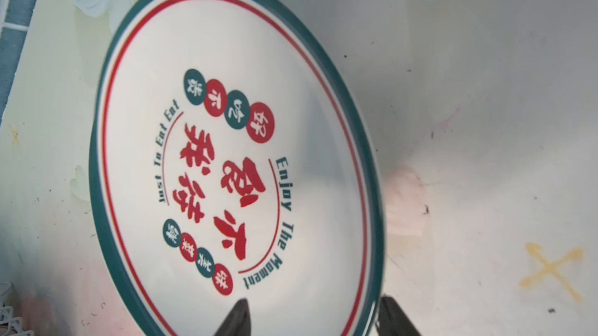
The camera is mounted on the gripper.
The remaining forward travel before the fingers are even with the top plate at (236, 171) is 8.3 centimetres.
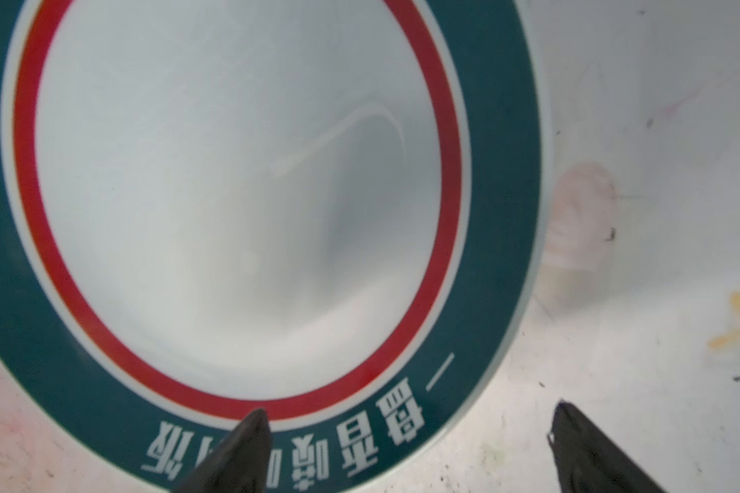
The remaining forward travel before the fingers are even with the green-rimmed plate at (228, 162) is 5.9 centimetres.
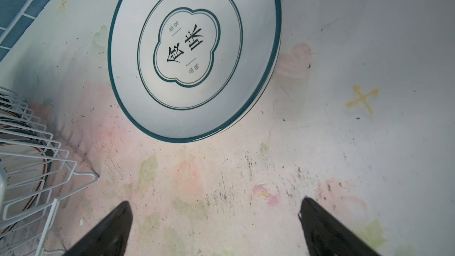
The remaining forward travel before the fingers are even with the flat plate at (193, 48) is 14.3 centimetres.
